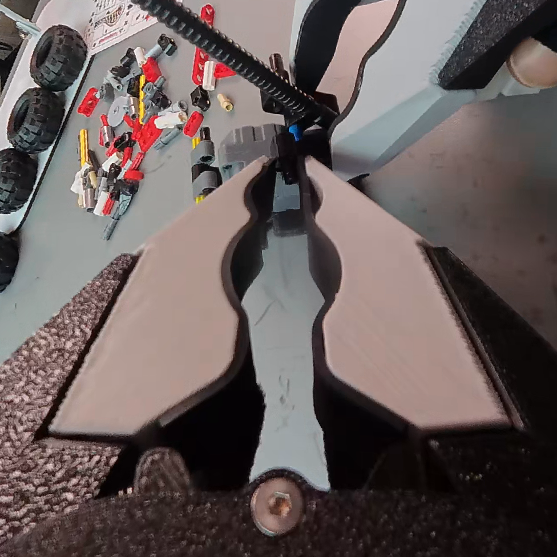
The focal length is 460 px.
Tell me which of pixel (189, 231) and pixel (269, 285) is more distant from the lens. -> Pixel (269, 285).
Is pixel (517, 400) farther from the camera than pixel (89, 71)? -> No.
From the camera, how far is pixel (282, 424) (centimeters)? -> 20.0 cm.
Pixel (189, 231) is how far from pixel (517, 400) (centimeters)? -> 7.0 cm.
